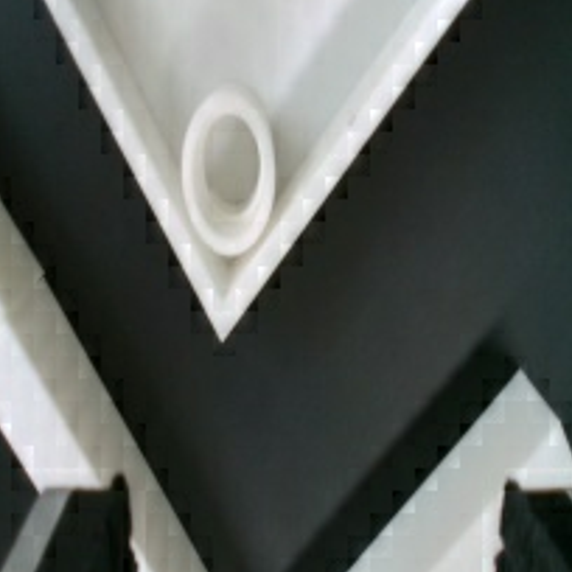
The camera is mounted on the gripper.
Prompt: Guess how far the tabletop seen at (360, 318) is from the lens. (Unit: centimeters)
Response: Looks like 19.4 cm.

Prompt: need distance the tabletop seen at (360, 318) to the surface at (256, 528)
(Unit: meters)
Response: That's roughly 0.075 m.

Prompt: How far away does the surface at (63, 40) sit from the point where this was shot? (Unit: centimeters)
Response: The camera is 17.0 cm from the surface at (63, 40).

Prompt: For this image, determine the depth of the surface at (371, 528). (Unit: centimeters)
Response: Around 21.1 cm.

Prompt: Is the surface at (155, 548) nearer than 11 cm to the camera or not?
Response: no

